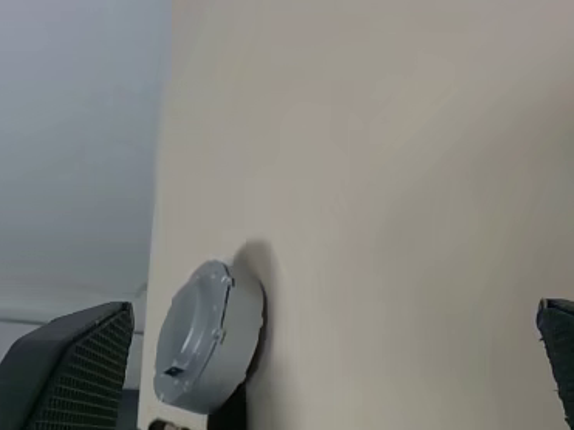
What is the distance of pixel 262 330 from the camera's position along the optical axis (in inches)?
14.25

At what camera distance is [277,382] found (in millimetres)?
334

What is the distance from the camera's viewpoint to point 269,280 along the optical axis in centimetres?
36.2

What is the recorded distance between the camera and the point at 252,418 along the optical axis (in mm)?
355

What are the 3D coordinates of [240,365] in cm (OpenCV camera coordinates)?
(-2.7, 8.7, 34.9)

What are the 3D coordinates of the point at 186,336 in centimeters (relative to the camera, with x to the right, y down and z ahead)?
(-6.0, 7.3, 36.2)

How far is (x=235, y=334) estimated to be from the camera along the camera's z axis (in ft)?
1.13

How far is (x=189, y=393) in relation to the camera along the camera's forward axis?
349mm

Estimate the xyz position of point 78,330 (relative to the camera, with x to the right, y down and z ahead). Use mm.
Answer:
(-27, 15, 78)

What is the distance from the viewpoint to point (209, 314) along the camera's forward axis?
0.35 m

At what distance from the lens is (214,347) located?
0.34 m

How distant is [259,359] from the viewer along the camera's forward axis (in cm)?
36.1
